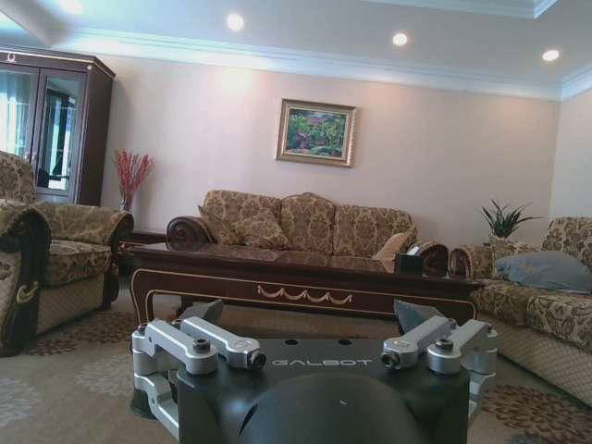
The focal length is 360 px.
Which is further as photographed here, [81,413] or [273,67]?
[273,67]

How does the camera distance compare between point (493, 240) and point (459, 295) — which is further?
point (493, 240)

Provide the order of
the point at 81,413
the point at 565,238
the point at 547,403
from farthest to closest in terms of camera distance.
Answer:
the point at 565,238, the point at 547,403, the point at 81,413

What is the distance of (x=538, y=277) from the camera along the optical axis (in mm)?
2132

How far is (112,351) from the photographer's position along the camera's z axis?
1736mm

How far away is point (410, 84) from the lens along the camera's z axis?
385.0 centimetres

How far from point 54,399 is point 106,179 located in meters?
2.985

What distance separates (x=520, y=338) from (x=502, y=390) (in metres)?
0.431

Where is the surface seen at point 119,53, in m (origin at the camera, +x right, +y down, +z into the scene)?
(-1.817, -1.812, 3.807)

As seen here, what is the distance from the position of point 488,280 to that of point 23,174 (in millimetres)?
3111

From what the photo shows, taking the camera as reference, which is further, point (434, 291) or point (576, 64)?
point (576, 64)

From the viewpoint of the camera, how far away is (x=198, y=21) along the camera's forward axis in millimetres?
3431

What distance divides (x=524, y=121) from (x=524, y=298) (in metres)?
2.733

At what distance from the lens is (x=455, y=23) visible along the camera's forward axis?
305.5cm

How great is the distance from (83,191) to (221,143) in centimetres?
141.7

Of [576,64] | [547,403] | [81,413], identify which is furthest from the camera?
[576,64]

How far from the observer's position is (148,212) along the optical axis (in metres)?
3.807

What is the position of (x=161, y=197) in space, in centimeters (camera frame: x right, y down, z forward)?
(-136.9, -28.2, 381.0)

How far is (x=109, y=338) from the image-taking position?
1901mm

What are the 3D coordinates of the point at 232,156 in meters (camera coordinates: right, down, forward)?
(-0.620, -0.711, 3.820)

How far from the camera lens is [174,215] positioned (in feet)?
12.465

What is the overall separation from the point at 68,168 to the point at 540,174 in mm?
4826

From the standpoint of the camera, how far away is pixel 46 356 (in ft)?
5.211
